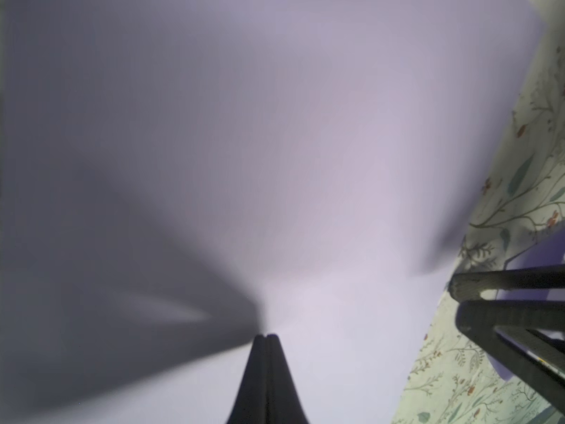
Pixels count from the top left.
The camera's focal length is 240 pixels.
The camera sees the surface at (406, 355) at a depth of 16.9 cm.
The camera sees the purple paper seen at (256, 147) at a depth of 7.5 cm.
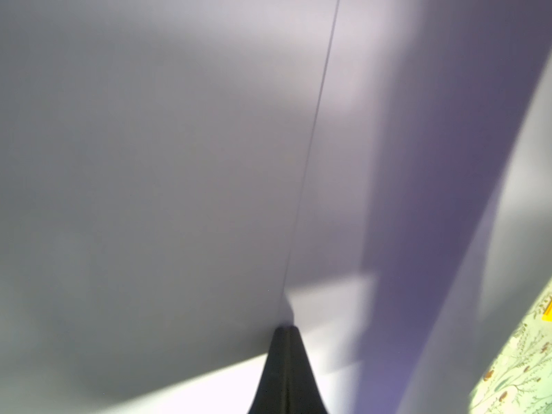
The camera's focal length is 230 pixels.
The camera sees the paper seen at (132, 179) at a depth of 5.9 cm.
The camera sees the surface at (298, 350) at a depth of 7.9 cm.
